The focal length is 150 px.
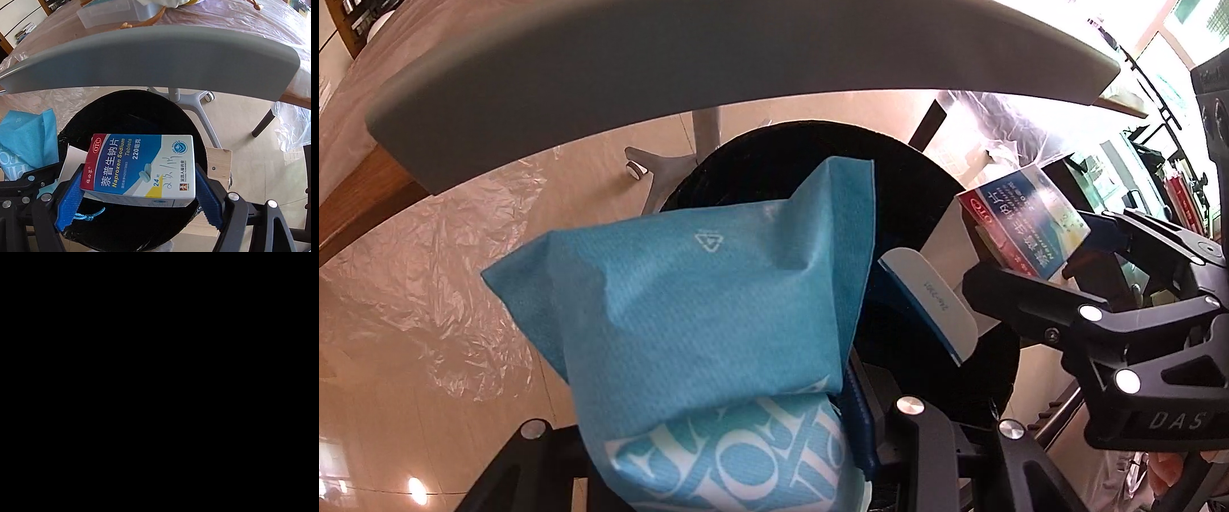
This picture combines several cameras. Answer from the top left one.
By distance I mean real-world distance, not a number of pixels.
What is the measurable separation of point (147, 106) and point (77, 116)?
11.2cm

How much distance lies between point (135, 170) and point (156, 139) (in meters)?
0.025

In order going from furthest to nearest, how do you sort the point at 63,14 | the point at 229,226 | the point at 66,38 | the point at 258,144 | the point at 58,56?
the point at 258,144
the point at 63,14
the point at 66,38
the point at 58,56
the point at 229,226

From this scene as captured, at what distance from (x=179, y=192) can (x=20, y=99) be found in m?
0.454

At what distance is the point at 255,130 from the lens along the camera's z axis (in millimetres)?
787

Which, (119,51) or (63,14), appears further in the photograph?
(63,14)

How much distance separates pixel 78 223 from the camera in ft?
0.493

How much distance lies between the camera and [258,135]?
0.837 meters

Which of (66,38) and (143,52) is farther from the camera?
(66,38)

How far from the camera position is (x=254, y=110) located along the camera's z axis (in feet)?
3.032

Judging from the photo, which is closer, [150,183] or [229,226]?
[229,226]

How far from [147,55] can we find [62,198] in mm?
87

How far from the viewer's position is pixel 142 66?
7.6 cm

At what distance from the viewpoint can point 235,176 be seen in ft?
2.523

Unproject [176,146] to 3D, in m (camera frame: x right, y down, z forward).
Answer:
(0.013, 0.013, 0.094)

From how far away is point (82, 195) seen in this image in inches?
3.32

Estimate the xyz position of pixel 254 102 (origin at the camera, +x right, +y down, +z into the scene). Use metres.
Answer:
(0.743, -0.181, 0.955)

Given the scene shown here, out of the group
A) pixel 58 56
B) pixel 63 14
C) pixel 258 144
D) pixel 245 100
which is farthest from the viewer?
pixel 245 100

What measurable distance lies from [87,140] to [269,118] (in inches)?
31.89

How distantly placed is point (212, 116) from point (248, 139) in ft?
0.944

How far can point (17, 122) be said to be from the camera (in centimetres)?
10.1

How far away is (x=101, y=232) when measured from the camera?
0.480 feet

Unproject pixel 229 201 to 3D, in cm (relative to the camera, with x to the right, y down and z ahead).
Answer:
(4.1, 4.0, 6.7)
